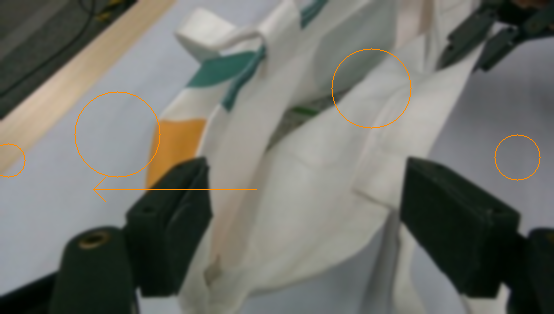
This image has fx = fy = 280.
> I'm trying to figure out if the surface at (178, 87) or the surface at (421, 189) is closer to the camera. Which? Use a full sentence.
Between the surface at (178, 87) and the surface at (421, 189), the lens is nearest to the surface at (421, 189).
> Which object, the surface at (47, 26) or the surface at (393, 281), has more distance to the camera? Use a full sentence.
Of the surface at (47, 26) and the surface at (393, 281), the camera is farther from the surface at (47, 26).
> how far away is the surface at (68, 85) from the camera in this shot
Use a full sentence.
From the lens, the surface at (68, 85) is about 31 centimeters away.
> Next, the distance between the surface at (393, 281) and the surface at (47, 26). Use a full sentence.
The Euclidean distance from the surface at (393, 281) to the surface at (47, 26) measures 177 centimeters.
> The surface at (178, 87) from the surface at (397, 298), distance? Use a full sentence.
Measured in 3D, the distance from the surface at (178, 87) to the surface at (397, 298) is 29 centimeters.
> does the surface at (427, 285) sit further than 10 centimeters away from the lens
Yes
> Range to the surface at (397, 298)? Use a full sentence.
The depth at the surface at (397, 298) is 22 centimeters.
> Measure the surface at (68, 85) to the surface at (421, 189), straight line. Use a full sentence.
The segment joining the surface at (68, 85) and the surface at (421, 189) has a length of 37 centimeters.
